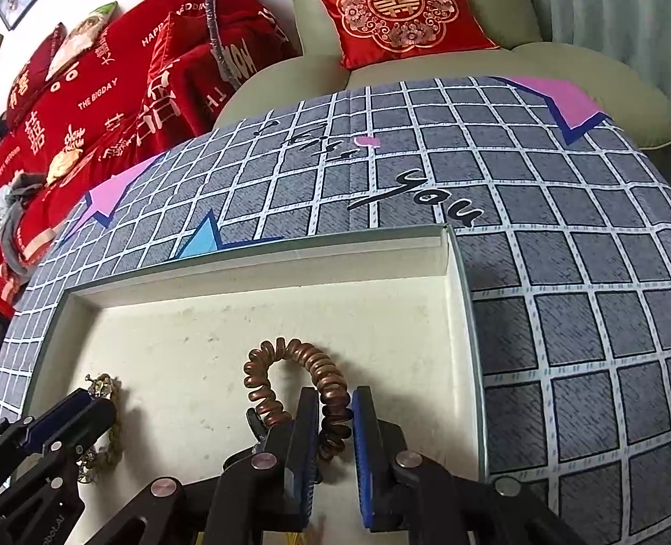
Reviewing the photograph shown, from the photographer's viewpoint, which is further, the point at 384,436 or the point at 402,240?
the point at 402,240

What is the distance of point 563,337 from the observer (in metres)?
0.125

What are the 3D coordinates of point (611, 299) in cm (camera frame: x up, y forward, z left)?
(-0.8, 12.8, -14.7)

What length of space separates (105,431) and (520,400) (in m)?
0.218

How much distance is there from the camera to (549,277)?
14.6 centimetres

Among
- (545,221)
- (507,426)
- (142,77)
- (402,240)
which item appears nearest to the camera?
(507,426)

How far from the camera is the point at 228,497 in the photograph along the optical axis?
53 mm

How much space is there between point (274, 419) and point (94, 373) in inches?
6.63

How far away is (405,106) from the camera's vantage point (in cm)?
28.4

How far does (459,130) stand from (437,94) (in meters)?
0.083

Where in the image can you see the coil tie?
(296, 365)

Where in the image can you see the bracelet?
[110, 440]

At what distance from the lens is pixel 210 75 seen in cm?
69.4

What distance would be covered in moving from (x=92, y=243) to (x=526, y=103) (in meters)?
0.503

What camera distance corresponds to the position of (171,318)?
19.1cm

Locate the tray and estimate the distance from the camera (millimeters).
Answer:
(458,294), 123 millimeters

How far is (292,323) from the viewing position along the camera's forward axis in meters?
0.164

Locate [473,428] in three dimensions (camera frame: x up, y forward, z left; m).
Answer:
(-0.050, 0.091, -0.046)

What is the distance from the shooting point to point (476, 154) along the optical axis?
0.217m

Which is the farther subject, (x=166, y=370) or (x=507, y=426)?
(x=166, y=370)
